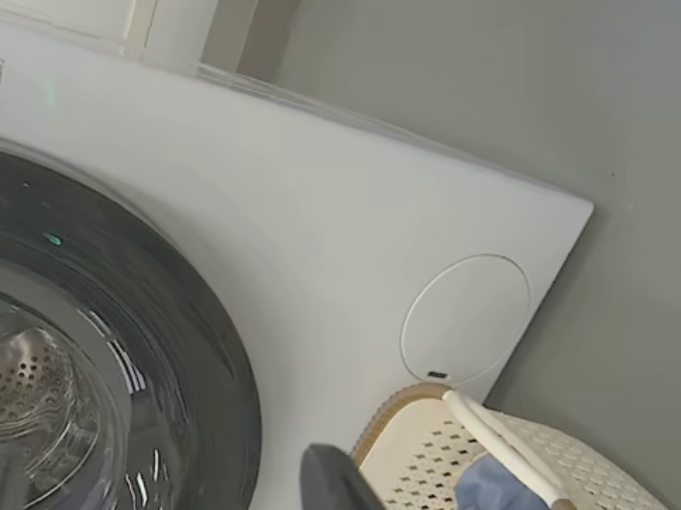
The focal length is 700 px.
Let me know the depth of the spot at pixel (413, 51). I need it in centimeters.
86.5
Hey, which is nearer the camera, the spot at pixel (265, 357) or the spot at pixel (99, 121)?
spot at pixel (99, 121)
Can you estimate how far the spot at pixel (265, 357) is from the spot at pixel (413, 51), in centimeters?
48.4
